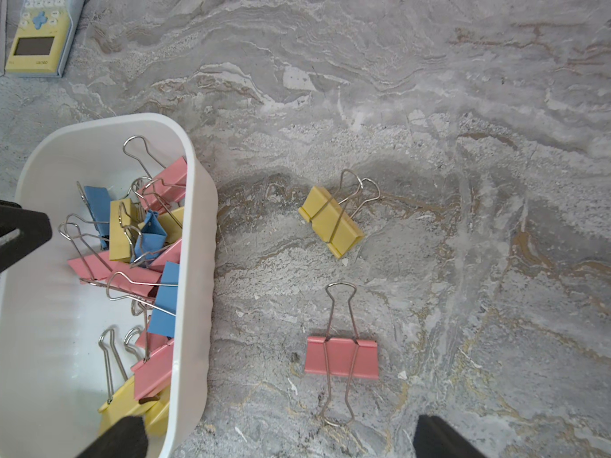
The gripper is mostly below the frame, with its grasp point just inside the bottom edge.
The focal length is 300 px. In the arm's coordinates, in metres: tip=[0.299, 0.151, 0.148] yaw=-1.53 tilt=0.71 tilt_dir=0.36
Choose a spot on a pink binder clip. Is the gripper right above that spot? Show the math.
Pink binder clip: at (345, 357)
Going straight down, the gripper lands at: (328, 376)
Gap right in the picture ≈ 0.011 m
Gap up in the picture ≈ 0.012 m
Picture right, in the arm's axes = (cos(yaw), sin(yaw)) = (cos(-1.53), sin(-1.53)) = (0.041, -0.999)
Picture up, in the arm's axes = (-sin(yaw), cos(yaw)) = (0.999, 0.041)
Move = gap right * picture right + gap up * picture up = 0.011 * (0.041, -0.999) + 0.012 * (0.999, 0.041) = (0.012, -0.010) m
Goal = tip + move = (0.299, 0.151) + (0.012, -0.010) = (0.311, 0.141) m
Distance to move = sqrt(0.012^2 + (-0.010)^2) = 0.016 m
Lined up (within 0.02 m)? 0.016 < 0.02, so yes
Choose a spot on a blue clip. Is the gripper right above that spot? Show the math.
Blue clip: at (162, 324)
Going straight down, the gripper lands at: (328, 376)
Gap right in the picture ≈ -0.117 m
Gap up in the picture ≈ 0.033 m
Picture right, in the arm's axes = (cos(yaw), sin(yaw)) = (cos(-1.53), sin(-1.53)) = (0.041, -0.999)
Picture up, in the arm's axes = (-sin(yaw), cos(yaw)) = (0.999, 0.041)
Move = gap right * picture right + gap up * picture up = -0.117 * (0.041, -0.999) + 0.033 * (0.999, 0.041) = (0.028, 0.118) m
Goal = tip + move = (0.299, 0.151) + (0.028, 0.118) = (0.327, 0.269) m
Distance to move = sqrt(0.028^2 + 0.118^2) = 0.121 m
Lined up (within 0.02 m)? 0.121 >= 0.02, so no
